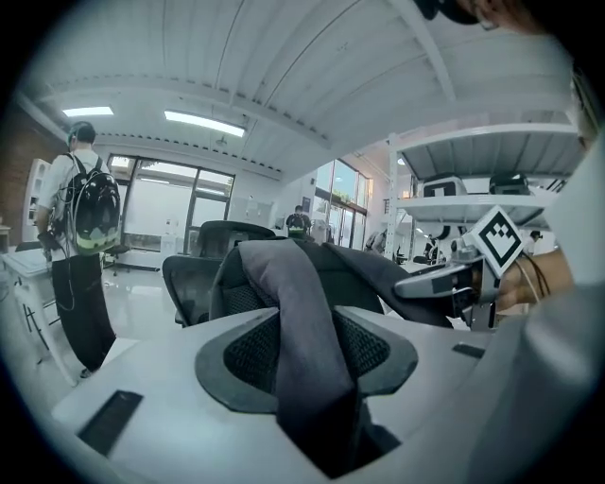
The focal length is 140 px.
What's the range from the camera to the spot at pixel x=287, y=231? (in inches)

about 138.2 in

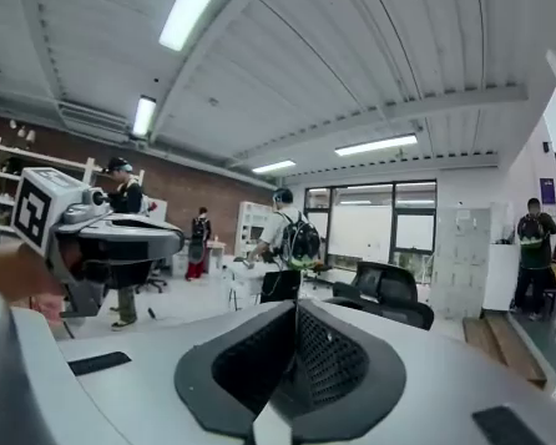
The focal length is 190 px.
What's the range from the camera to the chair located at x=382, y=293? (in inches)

about 28.9 in

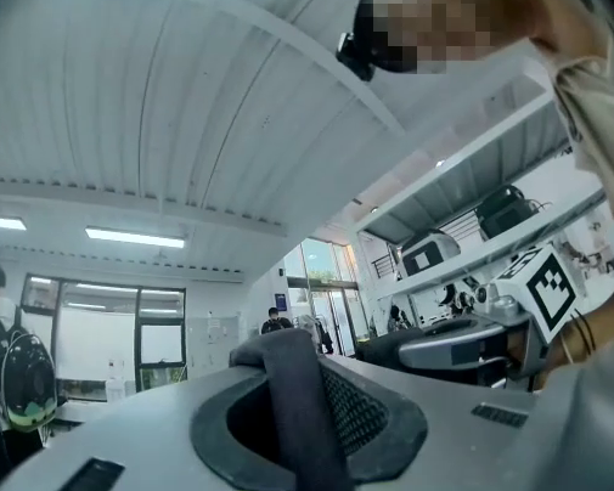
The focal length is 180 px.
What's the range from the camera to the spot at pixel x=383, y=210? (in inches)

about 39.5 in

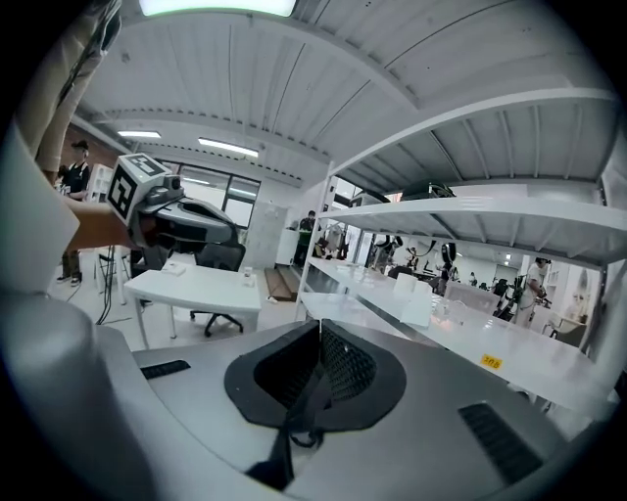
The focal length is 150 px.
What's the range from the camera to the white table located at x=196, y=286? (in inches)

about 29.9 in

